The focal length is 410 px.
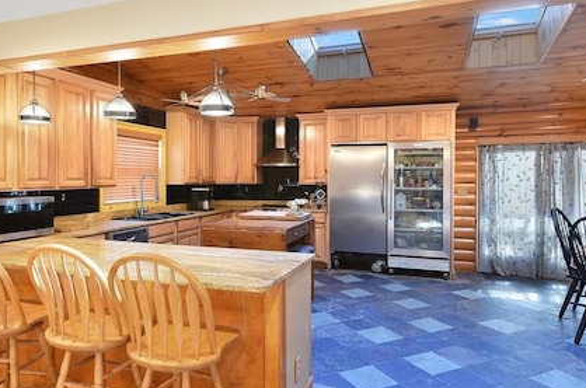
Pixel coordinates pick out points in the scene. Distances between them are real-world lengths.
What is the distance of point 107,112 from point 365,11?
2.37 metres

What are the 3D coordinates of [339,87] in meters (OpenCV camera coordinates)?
(0.57, -1.32, 5.10)

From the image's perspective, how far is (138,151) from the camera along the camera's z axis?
5067 millimetres

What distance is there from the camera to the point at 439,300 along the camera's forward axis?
176 inches

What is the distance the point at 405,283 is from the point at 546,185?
2.20 m

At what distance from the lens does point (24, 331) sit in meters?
1.98

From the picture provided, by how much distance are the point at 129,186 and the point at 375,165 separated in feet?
10.3

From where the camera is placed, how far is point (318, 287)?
4.91 meters

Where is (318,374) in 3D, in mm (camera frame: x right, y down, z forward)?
(165, 1200, 2778)

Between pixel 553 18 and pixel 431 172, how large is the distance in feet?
7.14

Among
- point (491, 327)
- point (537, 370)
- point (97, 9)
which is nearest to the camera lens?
point (97, 9)

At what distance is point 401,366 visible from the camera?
294cm

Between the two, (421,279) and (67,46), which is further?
(421,279)

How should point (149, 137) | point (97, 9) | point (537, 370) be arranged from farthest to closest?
1. point (149, 137)
2. point (537, 370)
3. point (97, 9)

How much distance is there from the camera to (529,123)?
17.8 ft

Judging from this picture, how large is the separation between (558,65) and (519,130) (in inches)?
51.3

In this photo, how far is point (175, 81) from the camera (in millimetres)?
4972

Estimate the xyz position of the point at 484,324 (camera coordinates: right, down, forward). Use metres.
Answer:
(1.69, 1.16, 3.80)

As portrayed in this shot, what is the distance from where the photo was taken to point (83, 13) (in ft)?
7.24

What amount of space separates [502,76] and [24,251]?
480 cm

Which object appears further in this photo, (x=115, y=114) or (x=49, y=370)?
(x=115, y=114)

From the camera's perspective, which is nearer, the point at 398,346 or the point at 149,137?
the point at 398,346

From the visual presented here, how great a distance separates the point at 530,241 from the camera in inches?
218
